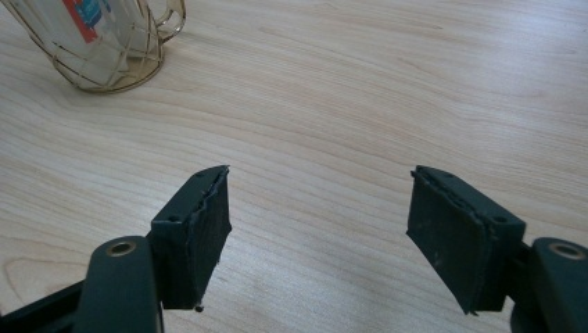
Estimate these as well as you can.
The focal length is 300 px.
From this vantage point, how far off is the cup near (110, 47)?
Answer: 19.3 centimeters.
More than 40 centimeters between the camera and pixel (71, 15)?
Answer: Nope.
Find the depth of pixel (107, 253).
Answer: 6.4 centimeters.
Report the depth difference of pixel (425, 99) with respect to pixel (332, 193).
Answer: 4.1 centimeters.
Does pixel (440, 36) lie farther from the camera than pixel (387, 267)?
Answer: Yep.
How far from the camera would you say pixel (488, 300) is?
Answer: 6.9 centimeters.
